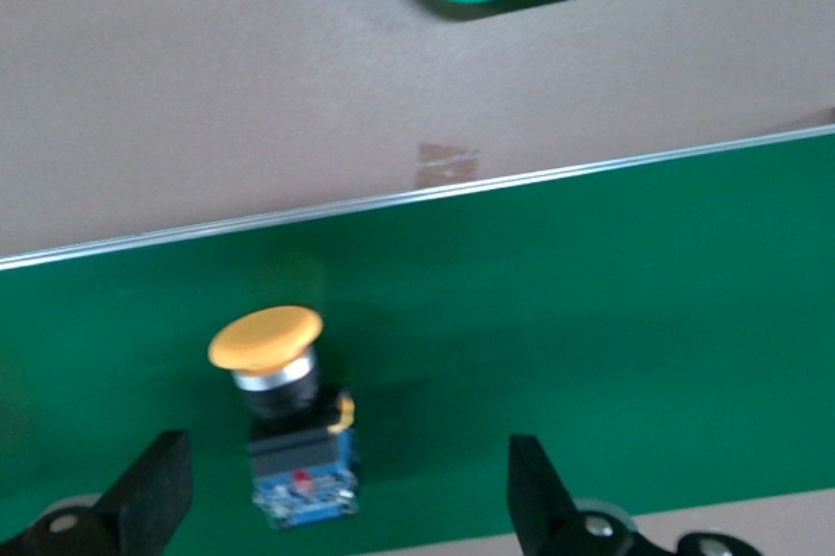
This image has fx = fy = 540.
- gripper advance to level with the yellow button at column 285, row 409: 0.021 m
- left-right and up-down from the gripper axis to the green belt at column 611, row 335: 0.097 m right, 0.022 m up
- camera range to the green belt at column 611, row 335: 0.210 m
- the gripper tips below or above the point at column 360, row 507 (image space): above
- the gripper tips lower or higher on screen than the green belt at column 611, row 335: lower
